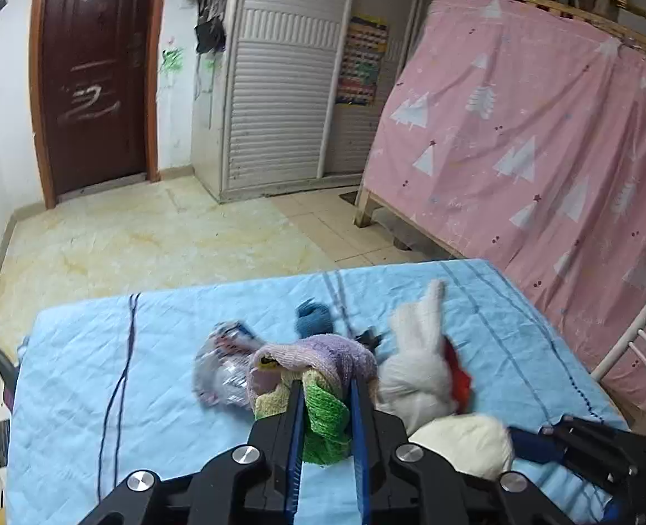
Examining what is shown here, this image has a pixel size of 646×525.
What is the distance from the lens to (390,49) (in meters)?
2.139

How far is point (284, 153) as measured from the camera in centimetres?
216.0

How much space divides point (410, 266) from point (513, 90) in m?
1.371

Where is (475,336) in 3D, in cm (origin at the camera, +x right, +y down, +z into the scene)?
(16.3, 7.5, 33.3)

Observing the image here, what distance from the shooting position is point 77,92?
1.634m

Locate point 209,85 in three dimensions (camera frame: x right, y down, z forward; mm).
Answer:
(-681, -1098, 1800)

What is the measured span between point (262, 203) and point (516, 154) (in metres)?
1.512

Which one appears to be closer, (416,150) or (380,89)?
(416,150)

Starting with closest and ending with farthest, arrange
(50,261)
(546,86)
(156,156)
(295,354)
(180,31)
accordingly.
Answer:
1. (295,354)
2. (546,86)
3. (50,261)
4. (180,31)
5. (156,156)

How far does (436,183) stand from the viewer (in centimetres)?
158.0

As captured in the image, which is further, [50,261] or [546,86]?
[50,261]

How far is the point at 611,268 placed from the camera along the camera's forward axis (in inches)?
39.82

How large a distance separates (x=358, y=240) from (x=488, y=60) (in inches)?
48.54

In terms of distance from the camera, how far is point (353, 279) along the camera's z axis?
0.376 m

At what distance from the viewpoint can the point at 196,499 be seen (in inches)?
2.20

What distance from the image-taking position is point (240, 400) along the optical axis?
0.212 meters

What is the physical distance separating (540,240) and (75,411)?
1513 millimetres

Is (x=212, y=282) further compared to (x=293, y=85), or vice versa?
(x=293, y=85)

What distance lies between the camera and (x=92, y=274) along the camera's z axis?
138.9cm

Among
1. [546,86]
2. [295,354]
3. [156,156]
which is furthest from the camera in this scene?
[156,156]

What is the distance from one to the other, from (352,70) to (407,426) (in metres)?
2.384

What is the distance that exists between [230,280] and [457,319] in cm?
128.6

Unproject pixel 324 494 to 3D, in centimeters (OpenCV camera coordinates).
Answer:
(0.1, 14.7, 18.2)
